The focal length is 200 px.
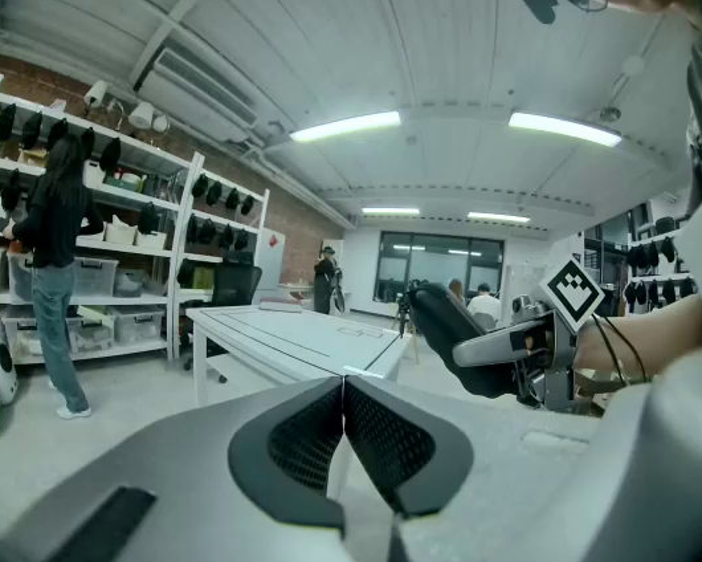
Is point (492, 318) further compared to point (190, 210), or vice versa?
point (492, 318)

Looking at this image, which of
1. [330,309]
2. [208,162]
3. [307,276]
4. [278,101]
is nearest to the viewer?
[278,101]

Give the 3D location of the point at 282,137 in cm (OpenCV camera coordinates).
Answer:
(-92.9, -198.2, 229.8)

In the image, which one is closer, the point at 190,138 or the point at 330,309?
the point at 190,138

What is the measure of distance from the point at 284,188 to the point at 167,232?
2.228 meters

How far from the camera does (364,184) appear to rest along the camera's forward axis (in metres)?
3.734

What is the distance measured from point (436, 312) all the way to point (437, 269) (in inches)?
200.63

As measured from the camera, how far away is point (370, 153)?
2649mm

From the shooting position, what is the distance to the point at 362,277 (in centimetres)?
547.7

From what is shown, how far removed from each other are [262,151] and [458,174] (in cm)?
302.0

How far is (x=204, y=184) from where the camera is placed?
4.947ft

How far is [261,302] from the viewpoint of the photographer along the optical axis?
0.953m

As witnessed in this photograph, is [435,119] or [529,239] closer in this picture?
[435,119]

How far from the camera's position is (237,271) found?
6.169 ft

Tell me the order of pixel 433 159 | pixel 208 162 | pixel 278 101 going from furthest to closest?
pixel 433 159, pixel 208 162, pixel 278 101

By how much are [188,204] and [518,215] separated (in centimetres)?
490.6

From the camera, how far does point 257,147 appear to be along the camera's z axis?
2.241m

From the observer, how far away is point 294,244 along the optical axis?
3.966 metres

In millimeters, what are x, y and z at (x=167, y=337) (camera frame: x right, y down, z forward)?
(-1691, 540, 1422)

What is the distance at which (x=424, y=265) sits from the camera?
16.270 ft

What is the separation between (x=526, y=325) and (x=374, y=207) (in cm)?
430.8

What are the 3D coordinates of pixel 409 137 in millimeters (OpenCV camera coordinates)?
(762, -1820, 2156)

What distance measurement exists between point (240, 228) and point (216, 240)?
11.92 inches
